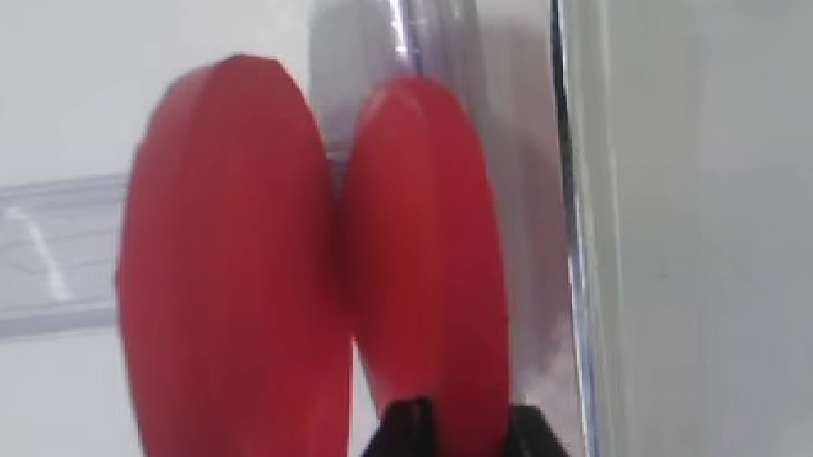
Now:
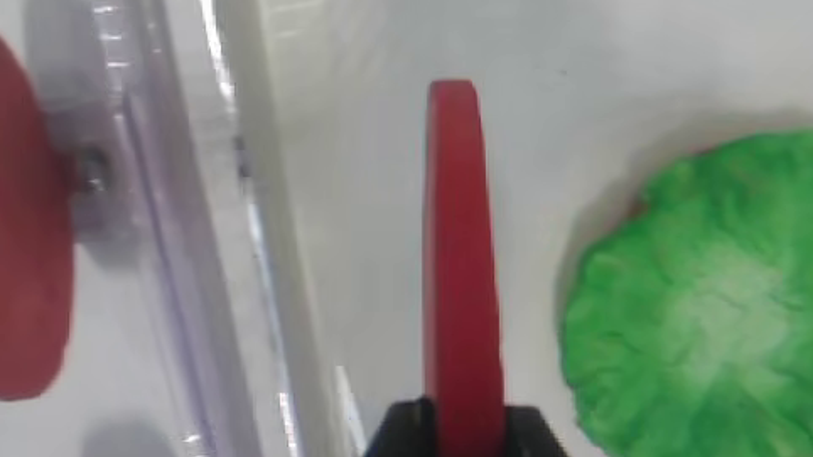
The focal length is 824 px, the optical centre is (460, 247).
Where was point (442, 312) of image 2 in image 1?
moved
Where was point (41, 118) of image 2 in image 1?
[325, 168]
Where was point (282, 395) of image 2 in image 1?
out of view
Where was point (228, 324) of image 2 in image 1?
hidden
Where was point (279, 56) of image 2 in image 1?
[626, 84]
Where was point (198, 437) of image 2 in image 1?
out of view
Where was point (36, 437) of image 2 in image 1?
out of view
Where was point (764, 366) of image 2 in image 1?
out of view
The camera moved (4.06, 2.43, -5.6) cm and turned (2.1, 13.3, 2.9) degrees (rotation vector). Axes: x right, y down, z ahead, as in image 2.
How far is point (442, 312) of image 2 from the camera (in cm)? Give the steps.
Same point in image 1: it moved, so can't triangulate
Depth by eye ≈ 10.1 cm
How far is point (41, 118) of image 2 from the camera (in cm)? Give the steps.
Same point in image 1: (325, 168)
Lens distortion: small
Corrected for the turn = (325, 168) rotated by (-2.1, -13.3, -2.9) degrees = (114, 207)
Disparity in y = 207 - 118 = 89 px
Pixels from centre = 207 - 247 = -40 px
Depth = (focal length × move down - pixels from centre × move ahead) / disparity = (824 × 2.43 - (-40) × (-5.6)) / 89 = (2002.32 - 224) / 89 = 1778.32 / 89 = 20.0 cm
